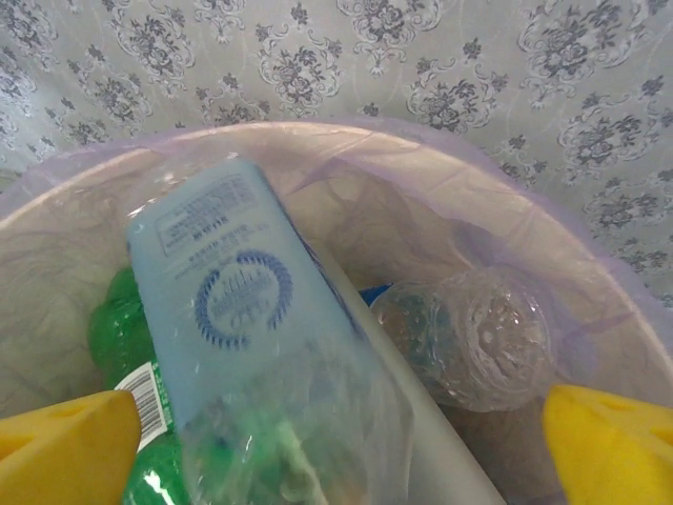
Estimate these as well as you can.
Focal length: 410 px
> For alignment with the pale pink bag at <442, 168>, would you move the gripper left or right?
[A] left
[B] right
[B] right
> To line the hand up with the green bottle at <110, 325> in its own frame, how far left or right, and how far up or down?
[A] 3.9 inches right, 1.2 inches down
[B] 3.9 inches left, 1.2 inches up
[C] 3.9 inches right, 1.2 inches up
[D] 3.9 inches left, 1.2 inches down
[D] 3.9 inches left, 1.2 inches down
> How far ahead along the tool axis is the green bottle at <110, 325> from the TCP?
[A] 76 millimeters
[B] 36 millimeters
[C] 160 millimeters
[A] 76 millimeters
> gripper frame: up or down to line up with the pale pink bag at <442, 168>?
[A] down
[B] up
[B] up
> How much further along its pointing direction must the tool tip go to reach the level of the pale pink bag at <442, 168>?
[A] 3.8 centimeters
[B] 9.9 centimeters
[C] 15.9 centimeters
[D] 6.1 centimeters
[B] 9.9 centimeters
